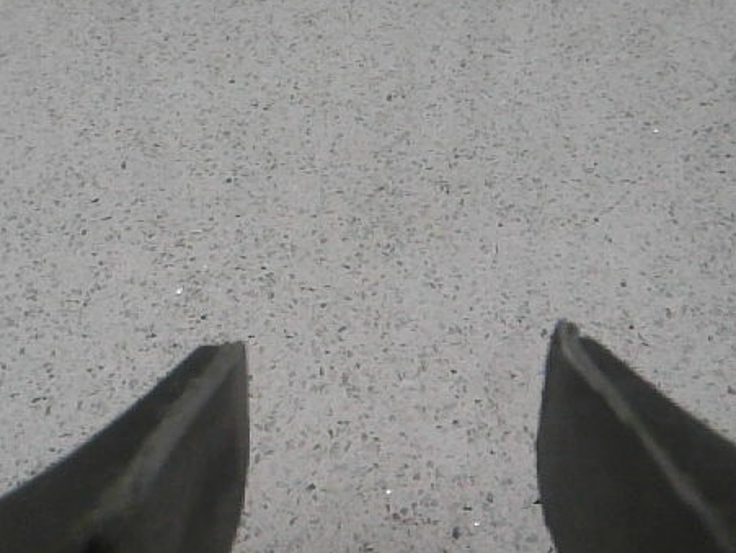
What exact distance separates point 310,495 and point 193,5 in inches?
10.91

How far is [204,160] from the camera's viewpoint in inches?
14.34

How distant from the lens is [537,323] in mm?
311

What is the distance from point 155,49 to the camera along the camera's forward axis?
40.8cm

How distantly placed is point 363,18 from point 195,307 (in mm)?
190

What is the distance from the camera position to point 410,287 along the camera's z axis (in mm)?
322

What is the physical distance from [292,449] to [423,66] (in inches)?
8.11

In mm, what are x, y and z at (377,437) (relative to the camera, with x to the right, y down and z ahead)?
(4, 56, 288)

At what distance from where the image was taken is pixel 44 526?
74mm

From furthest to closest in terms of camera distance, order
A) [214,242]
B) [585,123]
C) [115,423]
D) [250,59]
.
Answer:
[250,59], [585,123], [214,242], [115,423]

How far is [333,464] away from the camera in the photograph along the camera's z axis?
0.283 m

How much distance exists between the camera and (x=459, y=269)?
32.6 centimetres

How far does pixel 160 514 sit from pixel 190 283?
24.8cm

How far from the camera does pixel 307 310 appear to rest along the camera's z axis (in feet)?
1.042

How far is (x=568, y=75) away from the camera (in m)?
0.389

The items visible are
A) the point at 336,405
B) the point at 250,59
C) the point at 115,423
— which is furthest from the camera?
the point at 250,59

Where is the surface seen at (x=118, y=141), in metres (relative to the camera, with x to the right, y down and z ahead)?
(-0.116, -0.063, 0.372)

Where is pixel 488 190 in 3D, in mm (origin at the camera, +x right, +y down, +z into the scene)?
(53, -38, 349)

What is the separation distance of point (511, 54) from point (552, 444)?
12.54 inches

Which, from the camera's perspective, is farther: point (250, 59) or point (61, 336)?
point (250, 59)

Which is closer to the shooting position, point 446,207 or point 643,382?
point 643,382

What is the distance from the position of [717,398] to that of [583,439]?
214 millimetres

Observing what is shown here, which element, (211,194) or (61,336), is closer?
(61,336)
